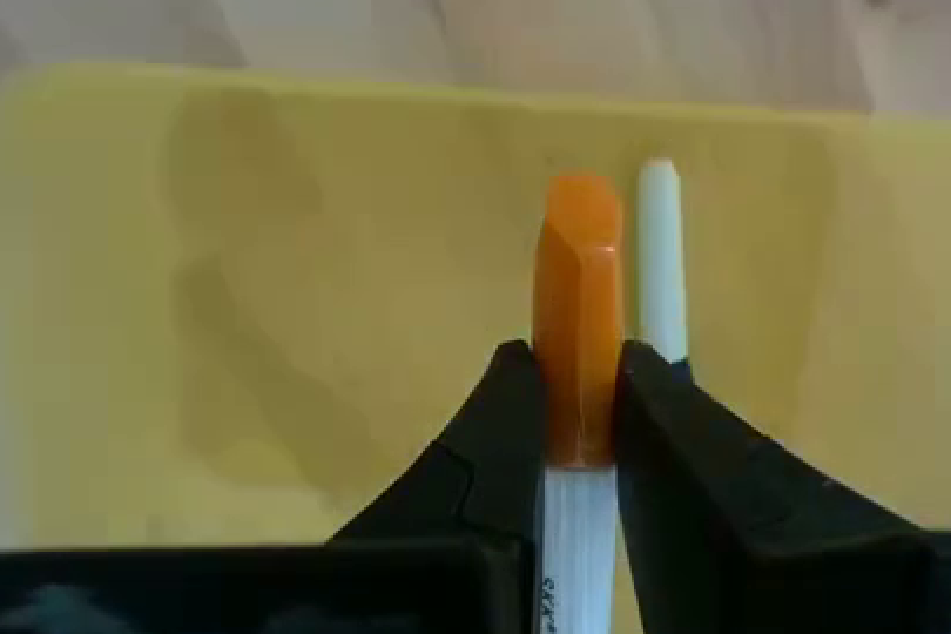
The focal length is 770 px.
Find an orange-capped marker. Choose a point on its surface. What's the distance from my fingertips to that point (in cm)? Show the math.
Where the fingertips would meet: pixel (590, 391), depth ≈ 10.9 cm
Orange-capped marker: pixel (576, 285), depth ≈ 9.2 cm
Ahead = object depth - fingertip depth = 9.2 - 10.9 = -1.7 cm
Right of the fingertips ≈ -0.3 cm
Down from the fingertips ≈ -1.6 cm
Total distance = √(ahead² + right² + down²) = √((-1.7)² + (-0.3)² + (-1.6)²) = 2.4 cm
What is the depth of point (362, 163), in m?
0.186
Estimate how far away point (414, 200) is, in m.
0.190
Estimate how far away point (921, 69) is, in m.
0.193
